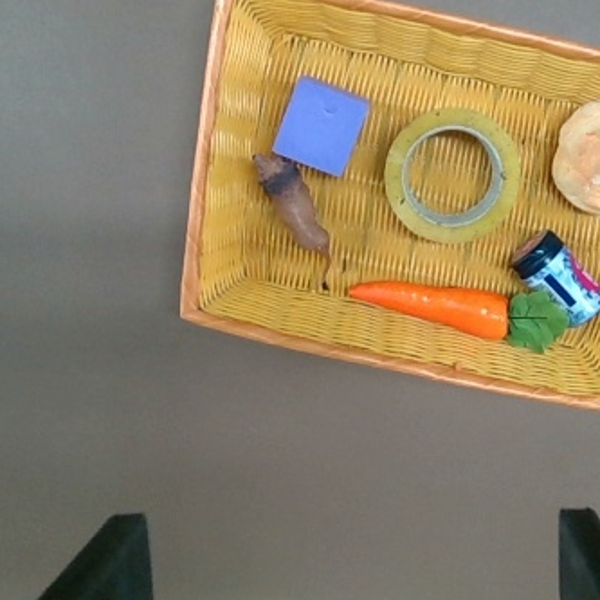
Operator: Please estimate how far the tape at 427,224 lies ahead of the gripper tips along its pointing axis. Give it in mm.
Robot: 426 millimetres from the fingertips.
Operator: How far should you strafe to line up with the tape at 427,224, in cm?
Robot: From here, 3.6 centimetres to the right.
